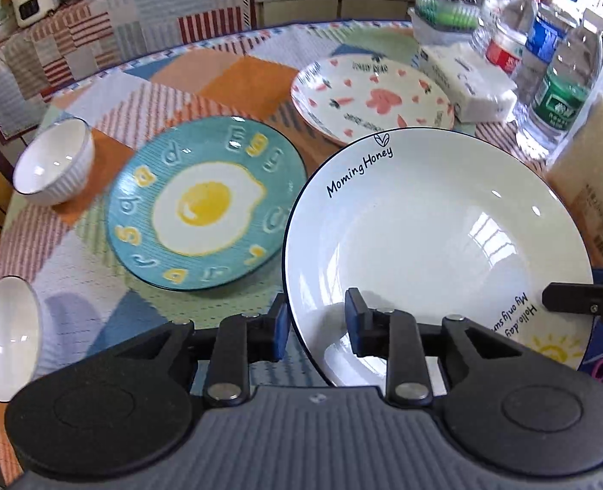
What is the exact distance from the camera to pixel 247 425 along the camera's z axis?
0.177 ft

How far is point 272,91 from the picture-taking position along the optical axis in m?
0.39

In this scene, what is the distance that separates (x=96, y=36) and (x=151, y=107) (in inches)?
38.19

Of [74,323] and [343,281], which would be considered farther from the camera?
[74,323]

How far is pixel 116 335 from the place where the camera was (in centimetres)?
24.1

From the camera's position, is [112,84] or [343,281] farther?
[112,84]

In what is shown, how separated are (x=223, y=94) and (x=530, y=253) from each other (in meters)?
0.40

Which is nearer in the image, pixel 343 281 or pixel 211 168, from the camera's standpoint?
pixel 343 281

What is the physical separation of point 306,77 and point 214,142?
5.81 inches

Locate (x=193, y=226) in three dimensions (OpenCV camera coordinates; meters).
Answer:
(-0.101, -0.017, 0.286)

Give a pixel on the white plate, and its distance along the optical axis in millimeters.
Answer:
[436, 251], 186 millimeters

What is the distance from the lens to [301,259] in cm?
16.3

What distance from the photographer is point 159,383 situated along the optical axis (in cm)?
6.3

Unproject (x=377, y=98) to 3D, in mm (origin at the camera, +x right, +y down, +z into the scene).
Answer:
(97, -189, 374)

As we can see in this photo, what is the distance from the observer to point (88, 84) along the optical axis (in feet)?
1.44

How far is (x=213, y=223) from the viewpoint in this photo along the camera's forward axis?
0.943ft

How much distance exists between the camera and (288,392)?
64 millimetres

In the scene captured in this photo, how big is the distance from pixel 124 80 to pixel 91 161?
0.23m

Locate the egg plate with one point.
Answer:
(205, 208)
